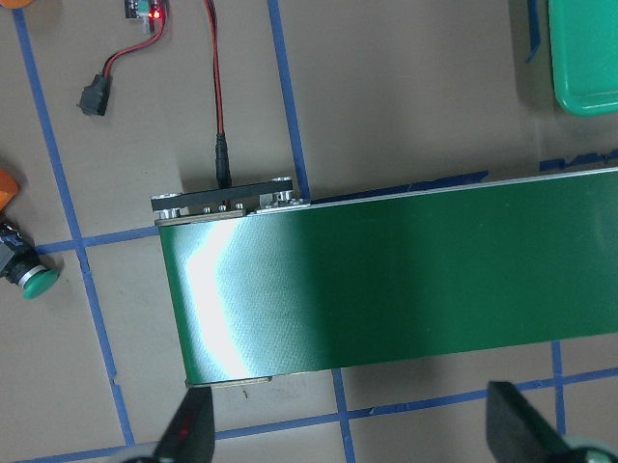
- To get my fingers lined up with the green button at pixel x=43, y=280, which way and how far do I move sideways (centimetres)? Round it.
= left 28
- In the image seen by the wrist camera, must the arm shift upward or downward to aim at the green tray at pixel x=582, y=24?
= up
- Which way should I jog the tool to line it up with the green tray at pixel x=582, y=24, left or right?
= right
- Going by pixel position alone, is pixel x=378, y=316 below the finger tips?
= no
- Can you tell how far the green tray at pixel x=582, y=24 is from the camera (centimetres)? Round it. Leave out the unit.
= 43
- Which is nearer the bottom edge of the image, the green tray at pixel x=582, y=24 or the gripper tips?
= the gripper tips
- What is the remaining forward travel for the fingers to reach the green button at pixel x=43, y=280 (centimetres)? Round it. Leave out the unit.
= 28
